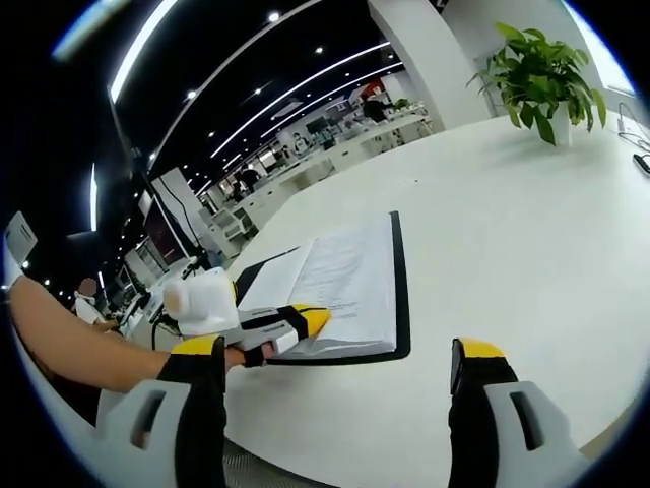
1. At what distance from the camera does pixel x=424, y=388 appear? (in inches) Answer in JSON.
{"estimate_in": 5.9}
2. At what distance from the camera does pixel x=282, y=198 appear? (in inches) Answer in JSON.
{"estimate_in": 106.4}
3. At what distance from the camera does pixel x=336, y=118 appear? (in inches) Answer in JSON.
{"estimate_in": 176.8}
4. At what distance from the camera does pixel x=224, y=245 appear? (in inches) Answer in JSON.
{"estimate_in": 130.6}
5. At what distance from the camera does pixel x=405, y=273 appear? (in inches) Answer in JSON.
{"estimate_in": 11.1}
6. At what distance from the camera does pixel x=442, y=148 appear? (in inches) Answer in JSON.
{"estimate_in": 25.3}
